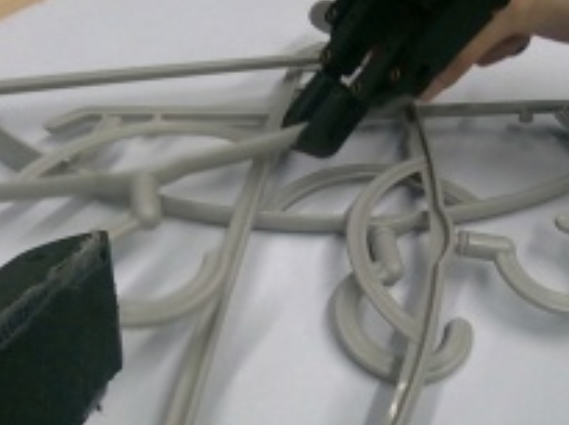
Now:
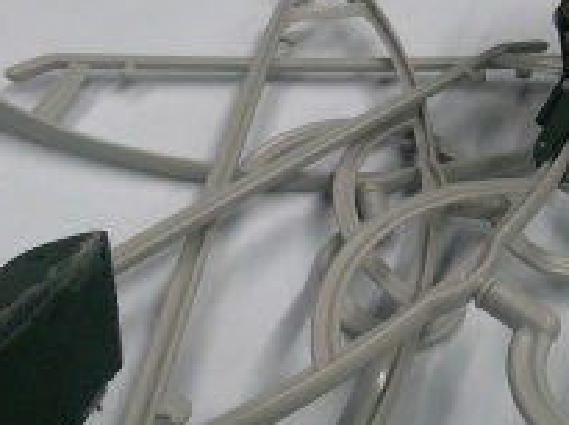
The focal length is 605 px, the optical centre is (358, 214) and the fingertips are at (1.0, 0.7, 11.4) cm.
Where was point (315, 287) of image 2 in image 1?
[330, 324]
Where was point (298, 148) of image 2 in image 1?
[315, 193]
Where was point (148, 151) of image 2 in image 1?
[176, 197]
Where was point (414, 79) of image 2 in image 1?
[422, 126]
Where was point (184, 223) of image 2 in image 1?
[210, 264]
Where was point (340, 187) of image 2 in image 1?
[353, 229]
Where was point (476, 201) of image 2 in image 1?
[480, 241]
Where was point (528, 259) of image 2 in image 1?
[531, 297]
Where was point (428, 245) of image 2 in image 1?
[435, 284]
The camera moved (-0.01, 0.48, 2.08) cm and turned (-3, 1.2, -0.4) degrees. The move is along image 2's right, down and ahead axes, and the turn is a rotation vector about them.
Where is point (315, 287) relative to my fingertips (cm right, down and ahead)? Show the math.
Match in image 1: (330, 324)
Lens distortion: small
Corrected for the turn = (330, 324) rotated by (3, -1.2, 0.4) degrees = (317, 291)
Shift in y = 291 − 287 = 4 px, too small to triangulate
Estimated depth ≈ 25.8 cm
Right of the camera = (x − centre x) × depth / focal length = (315 − 358) × 25.8 / 605 = -1.8 cm
Down from the camera = (y − centre y) × depth / focal length = (287 − 214) × 25.8 / 605 = 3.1 cm
Offset = (right, down, depth) − fingertips = (-1.8, 3.1, 25.8) − (1.0, 0.7, 11.4) = (-2.8, 2.4, 14.4) cm
Would the fingertips close on that exact spot? no
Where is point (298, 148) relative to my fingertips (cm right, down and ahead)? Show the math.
Match in image 1: (315, 193)
Lens distortion: small
Corrected for the turn = (315, 193) rotated by (3, -1.2, 0.4) degrees = (302, 161)
Shift in y = 161 − 148 = 13 px
Pixels from centre = 161 − 214 = -53 px
Depth = (focal length × move down − pixels from centre × move ahead) / shift = (605 × 0.48 − (-53) × 2.08) / 13 = (290.4 − (-110.24)) / 13 = 400.64 / 13 = 30.8 cm
Right of the camera = (x − centre x) × depth / focal length = (298 − 358) × 30.8 / 605 = -3.1 cm
Down from the camera = (y − centre y) × depth / focal length = (148 − 214) × 30.8 / 605 = -3.4 cm
Offset = (right, down, depth) − fingertips = (-3.1, -3.4, 30.8) − (1.0, 0.7, 11.4) = (-4.1, -4.1, 19.4) cm
Would the fingertips close on that exact spot? no
